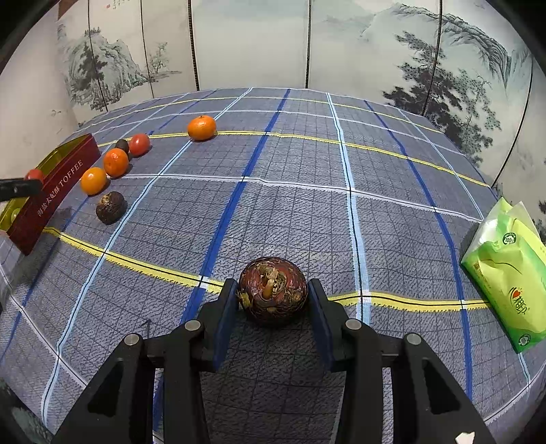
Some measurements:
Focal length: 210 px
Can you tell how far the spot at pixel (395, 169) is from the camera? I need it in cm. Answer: Depth: 22.0 cm.
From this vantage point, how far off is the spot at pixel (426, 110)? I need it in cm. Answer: Depth: 54.4 cm.
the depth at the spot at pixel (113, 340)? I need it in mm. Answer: That's 98 mm.
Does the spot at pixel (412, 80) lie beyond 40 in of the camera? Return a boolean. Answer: false
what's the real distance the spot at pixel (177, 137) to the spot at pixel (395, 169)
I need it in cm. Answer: I get 31.3 cm.
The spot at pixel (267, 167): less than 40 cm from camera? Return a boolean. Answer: true
